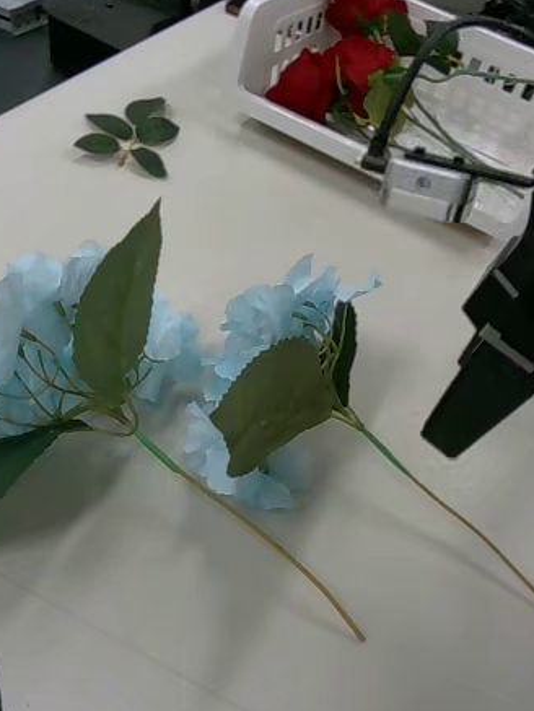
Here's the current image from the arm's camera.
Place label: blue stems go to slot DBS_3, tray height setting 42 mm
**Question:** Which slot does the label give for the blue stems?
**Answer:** DBS_3

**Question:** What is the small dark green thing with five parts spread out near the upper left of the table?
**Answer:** A sprig of leaves

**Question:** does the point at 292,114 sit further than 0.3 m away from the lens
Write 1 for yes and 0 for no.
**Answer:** 1

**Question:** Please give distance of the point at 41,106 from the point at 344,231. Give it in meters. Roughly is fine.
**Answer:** 0.34 m.

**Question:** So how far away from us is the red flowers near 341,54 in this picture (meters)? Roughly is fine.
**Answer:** 0.69 m.

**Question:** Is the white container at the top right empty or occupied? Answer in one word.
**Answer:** Occupied

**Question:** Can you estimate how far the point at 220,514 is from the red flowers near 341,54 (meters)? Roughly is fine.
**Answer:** 0.53 m.

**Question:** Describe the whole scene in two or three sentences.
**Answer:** Two light blue artificial-looking flowers with green leaves and long thin stems lie on a pale tabletop. Behind them are a loose sprig of green leaves and a white plastic basket holding red flowers. Part of a black gripper with a metal piece and a cable reaches in from the right.

